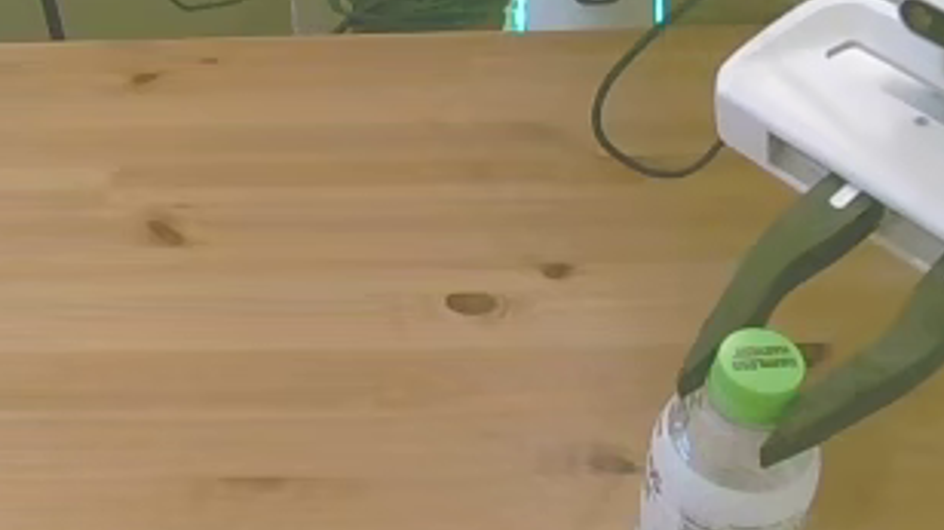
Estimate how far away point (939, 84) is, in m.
0.461
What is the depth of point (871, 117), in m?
0.456
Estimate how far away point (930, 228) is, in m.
0.425
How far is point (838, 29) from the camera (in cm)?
48.8
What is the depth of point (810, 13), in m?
0.492
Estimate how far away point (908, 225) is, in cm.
44.8
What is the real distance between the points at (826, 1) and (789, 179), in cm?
7.5
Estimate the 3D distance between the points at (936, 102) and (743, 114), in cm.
7.1
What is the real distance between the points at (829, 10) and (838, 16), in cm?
0.4
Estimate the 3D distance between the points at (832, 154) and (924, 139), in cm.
3.3
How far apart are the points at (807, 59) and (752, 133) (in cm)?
3.7
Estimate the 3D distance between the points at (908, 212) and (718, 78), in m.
0.094
